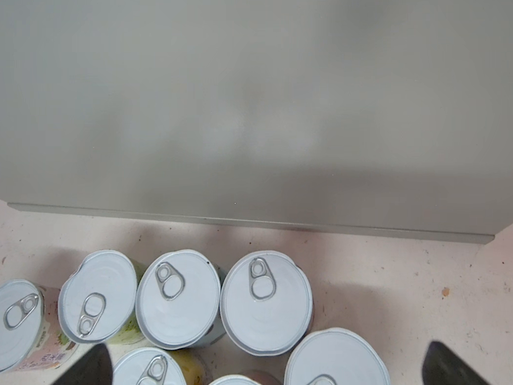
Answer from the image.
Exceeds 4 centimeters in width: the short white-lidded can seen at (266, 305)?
Yes
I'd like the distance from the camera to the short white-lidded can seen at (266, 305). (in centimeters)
26.4
